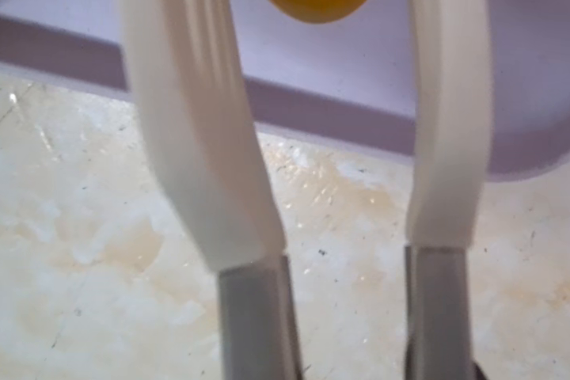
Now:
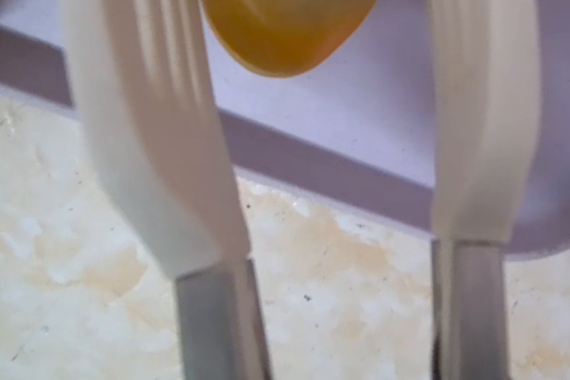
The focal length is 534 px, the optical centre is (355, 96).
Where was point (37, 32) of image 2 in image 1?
[29, 15]
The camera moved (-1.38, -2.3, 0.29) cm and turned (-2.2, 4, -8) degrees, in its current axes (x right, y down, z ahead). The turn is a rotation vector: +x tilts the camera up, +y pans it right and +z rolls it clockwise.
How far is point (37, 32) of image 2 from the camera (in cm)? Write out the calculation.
Same point in image 1: (29, 15)
Lens distortion: small
Corrected for the turn = (29, 15) rotated by (2.2, -4, 8) degrees = (-10, -60)
Parallax in y = -60 - 32 = -92 px
Pixels from centre = -60 - 96 = -156 px
Depth = (focal length * move down - pixels from centre * move ahead) / parallax = (534 * (-2.3) - (-156) * 0.29) / (-92) = (-1228.2 - (-45.24)) / (-92) = -1182.96 / (-92) = 12.9 cm
